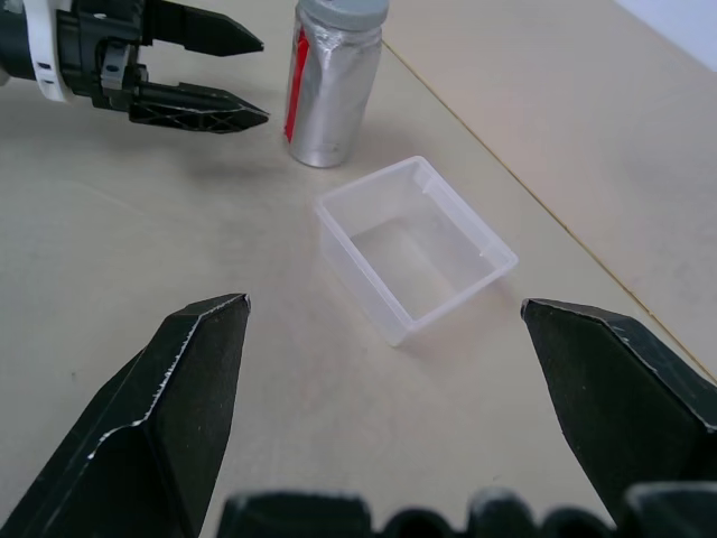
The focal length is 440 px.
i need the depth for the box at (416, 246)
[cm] 28.7 centimetres
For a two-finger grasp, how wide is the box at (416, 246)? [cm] 8.7 centimetres
